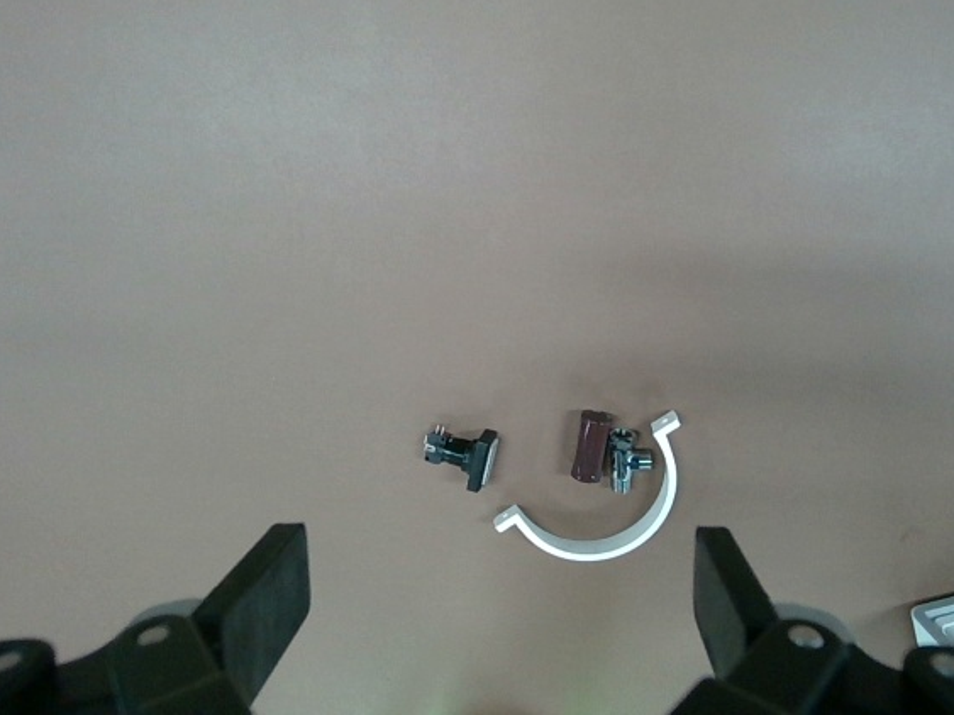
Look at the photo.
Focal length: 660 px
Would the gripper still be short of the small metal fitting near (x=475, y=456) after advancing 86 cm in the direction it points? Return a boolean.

false

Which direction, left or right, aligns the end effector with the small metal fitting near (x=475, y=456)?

left

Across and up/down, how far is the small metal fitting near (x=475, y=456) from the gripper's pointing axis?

5.1 cm to the left and 10.3 cm down

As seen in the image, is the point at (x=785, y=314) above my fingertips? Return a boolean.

true

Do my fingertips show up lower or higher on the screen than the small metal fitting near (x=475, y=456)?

lower

